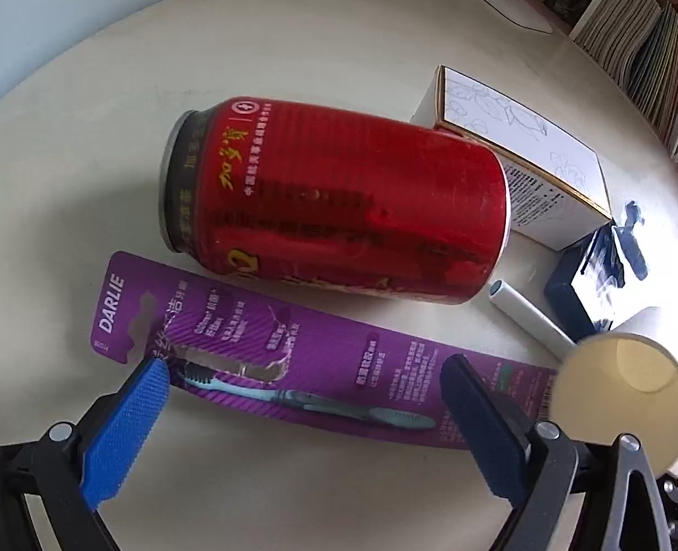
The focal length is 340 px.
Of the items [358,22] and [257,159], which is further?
[358,22]

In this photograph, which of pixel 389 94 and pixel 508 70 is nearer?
pixel 389 94

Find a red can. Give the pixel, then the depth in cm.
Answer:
(337, 202), 8.2 cm

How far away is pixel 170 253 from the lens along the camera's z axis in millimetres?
127

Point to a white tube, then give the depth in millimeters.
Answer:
(530, 323), 147 millimeters

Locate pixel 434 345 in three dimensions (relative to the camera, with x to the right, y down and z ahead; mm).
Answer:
(38, 27, 128)

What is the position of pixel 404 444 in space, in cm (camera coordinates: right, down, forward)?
(2.7, 6.7, 12.2)

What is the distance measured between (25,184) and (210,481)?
17.4 cm

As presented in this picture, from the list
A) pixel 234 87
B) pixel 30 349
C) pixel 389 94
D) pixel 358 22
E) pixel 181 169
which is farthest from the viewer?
pixel 358 22

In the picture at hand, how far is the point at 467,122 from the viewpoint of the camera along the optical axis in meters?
0.117

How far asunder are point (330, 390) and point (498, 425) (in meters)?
0.058

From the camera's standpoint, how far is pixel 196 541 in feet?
0.302

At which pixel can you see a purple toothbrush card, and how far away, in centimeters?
(320, 367), 11.3 centimeters

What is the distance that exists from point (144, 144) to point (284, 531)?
185mm

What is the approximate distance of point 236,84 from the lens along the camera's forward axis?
164 millimetres

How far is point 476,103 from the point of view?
123 millimetres

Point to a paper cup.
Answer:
[624, 395]

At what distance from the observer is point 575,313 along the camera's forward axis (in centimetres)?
14.8

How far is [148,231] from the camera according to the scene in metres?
0.128

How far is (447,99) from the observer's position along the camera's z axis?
0.119 metres

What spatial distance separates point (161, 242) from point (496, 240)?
0.124 meters
